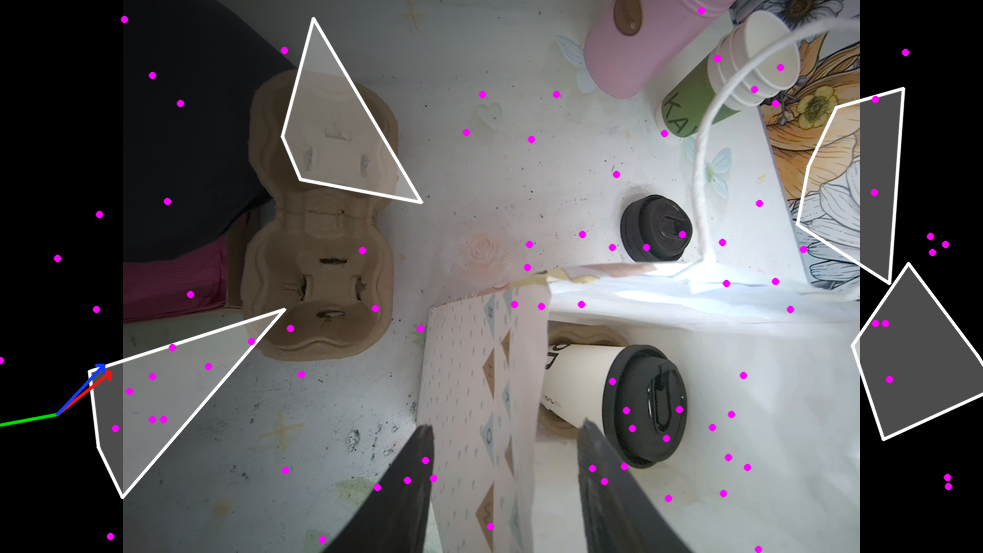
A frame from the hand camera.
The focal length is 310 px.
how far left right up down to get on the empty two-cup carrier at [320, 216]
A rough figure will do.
Left by 15 cm; up by 1 cm
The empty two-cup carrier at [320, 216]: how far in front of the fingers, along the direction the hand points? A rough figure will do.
18 cm
